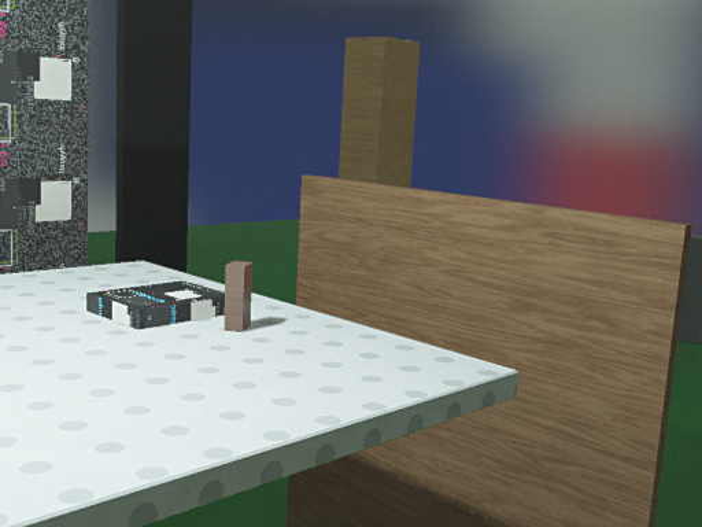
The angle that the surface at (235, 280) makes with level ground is 90 deg.
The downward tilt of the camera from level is 10 deg.
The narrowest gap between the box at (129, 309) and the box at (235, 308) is 4 cm.
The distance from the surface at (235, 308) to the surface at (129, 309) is 12 cm.
